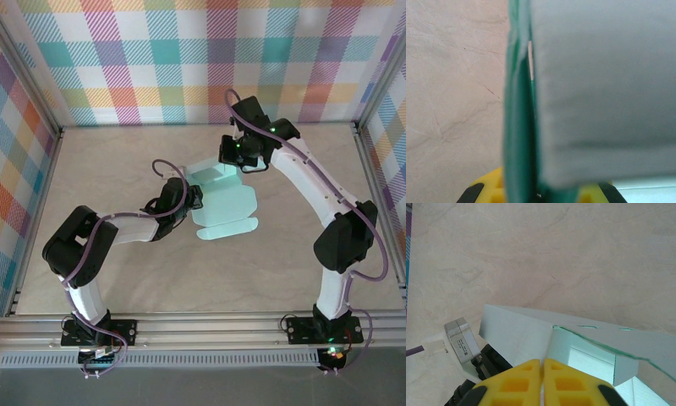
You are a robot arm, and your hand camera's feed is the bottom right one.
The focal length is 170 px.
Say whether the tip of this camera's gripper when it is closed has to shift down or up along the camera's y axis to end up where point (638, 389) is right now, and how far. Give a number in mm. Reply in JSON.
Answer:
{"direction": "down", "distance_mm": 101}

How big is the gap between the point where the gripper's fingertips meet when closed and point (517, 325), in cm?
5.2

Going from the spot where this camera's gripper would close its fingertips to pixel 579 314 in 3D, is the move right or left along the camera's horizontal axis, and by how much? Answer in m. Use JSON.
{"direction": "right", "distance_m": 0.074}

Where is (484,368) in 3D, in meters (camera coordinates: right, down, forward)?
(-0.068, 0.079, 0.204)

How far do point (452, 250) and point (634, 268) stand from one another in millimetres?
451

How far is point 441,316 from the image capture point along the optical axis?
47.6 centimetres

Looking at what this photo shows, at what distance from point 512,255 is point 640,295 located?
10.61 inches

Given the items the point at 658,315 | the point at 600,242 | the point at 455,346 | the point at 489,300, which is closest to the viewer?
the point at 455,346

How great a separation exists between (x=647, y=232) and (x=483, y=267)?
0.348m

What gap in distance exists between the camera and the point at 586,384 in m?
0.064

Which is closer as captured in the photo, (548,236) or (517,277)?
(548,236)

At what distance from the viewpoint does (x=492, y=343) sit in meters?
0.175

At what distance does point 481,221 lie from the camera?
16.43 inches

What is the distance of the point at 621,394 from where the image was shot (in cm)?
27.6

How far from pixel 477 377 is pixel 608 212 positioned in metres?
0.333

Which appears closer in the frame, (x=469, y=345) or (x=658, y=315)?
(x=469, y=345)

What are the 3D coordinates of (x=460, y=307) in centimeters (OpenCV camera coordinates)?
(-20.9, 0.7, 44.2)

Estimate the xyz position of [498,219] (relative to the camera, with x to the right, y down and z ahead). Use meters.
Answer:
(-0.097, -0.204, 0.395)

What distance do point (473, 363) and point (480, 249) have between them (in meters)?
0.300

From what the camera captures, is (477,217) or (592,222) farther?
(477,217)

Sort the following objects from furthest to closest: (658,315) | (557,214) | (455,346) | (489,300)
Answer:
(489,300), (557,214), (658,315), (455,346)

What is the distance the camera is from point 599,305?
0.297 meters

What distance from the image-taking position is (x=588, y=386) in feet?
0.206

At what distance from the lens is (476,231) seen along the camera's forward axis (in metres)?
0.424

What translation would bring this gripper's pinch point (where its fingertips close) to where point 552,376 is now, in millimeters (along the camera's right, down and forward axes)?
(4, -5, -23)

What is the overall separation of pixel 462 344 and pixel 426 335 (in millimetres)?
420

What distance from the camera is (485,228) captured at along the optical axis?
1.352 ft
